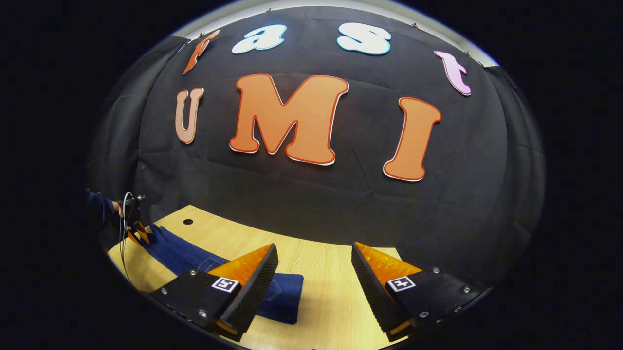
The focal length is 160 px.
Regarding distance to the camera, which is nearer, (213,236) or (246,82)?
(246,82)

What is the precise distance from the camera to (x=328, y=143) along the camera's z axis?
474mm

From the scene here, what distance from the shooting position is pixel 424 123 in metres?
0.38

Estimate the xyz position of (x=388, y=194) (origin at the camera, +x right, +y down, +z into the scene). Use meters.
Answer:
(0.272, 0.065, 0.512)

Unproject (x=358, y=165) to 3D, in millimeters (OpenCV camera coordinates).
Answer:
(150, -51, 488)

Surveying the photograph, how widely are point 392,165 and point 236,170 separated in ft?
1.91

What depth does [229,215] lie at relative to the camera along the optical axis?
692 mm

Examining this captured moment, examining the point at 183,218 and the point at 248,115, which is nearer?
the point at 248,115

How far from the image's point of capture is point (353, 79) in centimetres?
37.5

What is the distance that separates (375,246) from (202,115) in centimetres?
103.4

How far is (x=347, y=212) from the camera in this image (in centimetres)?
57.1

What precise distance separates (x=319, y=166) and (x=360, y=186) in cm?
16.4

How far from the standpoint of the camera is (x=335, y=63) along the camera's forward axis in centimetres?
36.0

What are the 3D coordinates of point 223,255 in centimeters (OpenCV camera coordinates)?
(-34.4, 33.7, 45.5)

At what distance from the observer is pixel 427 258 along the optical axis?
0.62 m

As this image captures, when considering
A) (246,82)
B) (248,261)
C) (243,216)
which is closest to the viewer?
(248,261)

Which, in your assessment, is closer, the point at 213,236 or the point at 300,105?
the point at 300,105

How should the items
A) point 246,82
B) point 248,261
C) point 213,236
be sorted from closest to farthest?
point 248,261
point 246,82
point 213,236

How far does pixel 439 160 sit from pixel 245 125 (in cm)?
71.4

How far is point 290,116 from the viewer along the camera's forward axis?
0.45 metres

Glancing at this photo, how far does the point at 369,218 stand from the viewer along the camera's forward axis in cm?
56.6

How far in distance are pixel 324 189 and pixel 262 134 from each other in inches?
12.17

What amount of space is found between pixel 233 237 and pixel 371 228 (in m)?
0.60
